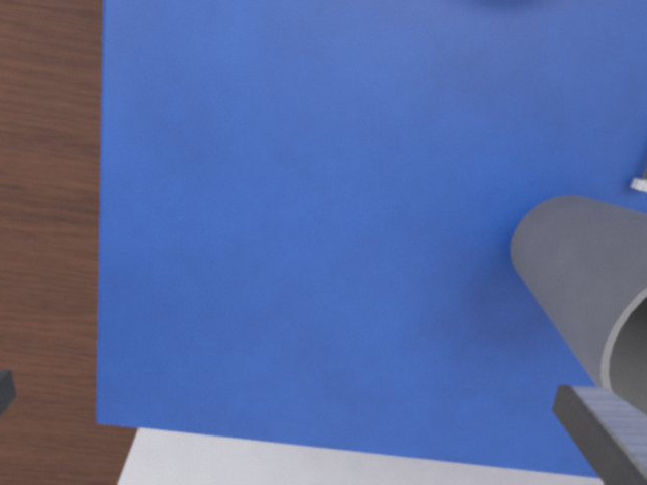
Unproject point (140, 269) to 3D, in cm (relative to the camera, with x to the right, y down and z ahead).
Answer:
(-10.9, 1.6, 29.2)

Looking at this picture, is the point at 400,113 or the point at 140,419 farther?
the point at 140,419

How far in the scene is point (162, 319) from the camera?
0.305 metres

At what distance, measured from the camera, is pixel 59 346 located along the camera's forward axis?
114.4 centimetres

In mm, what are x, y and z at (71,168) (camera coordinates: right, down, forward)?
(-517, -153, 998)

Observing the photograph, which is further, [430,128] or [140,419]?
[140,419]

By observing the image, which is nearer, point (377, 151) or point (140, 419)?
point (377, 151)

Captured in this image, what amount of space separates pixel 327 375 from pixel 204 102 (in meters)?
0.186

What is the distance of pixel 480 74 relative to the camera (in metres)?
0.267

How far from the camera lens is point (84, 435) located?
1242 mm

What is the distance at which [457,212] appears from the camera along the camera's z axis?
0.294 meters

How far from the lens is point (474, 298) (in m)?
0.316

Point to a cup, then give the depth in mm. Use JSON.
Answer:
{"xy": [603, 285], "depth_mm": 209}

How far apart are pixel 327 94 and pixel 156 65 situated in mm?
89

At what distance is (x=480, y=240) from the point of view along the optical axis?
0.990 ft

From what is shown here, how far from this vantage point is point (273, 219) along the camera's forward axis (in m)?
0.287

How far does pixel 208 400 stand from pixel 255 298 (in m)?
0.083

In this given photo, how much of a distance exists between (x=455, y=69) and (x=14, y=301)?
1.152 meters
